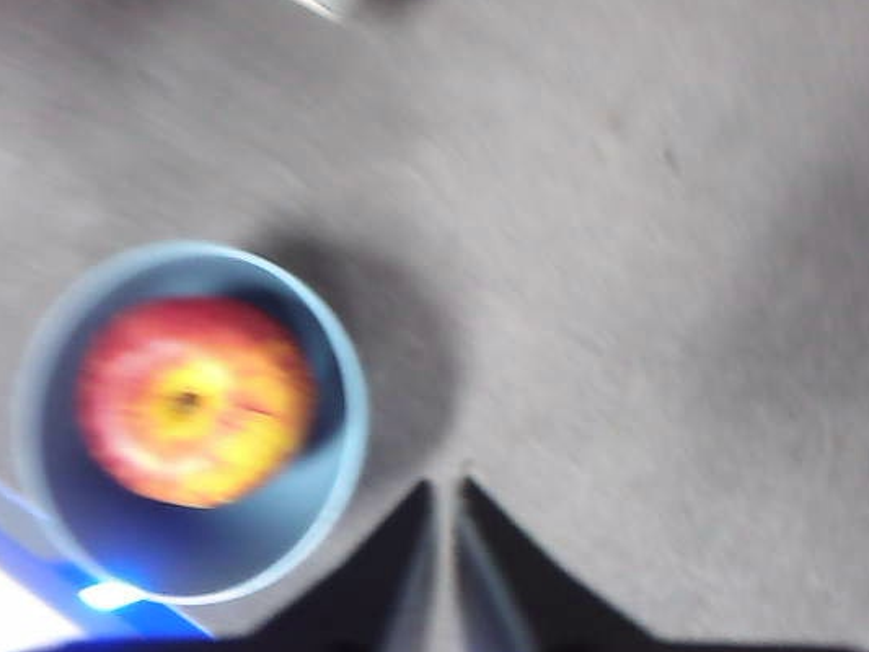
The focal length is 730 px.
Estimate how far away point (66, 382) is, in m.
0.262
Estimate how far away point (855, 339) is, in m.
0.268
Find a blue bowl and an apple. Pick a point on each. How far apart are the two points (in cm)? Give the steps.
Blue bowl: pixel (185, 556), depth: about 26.5 cm
Apple: pixel (196, 398), depth: about 24.0 cm
Offset across the image: about 6.0 cm
Depth offset = 26.5 - 24.0 = 2.5 cm
Straight-line distance = sqrt(offset across the image^2 + depth offset^2) = sqrt(6.0^2 + 2.5^2) = 6.5 cm
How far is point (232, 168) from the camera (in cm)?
30.7
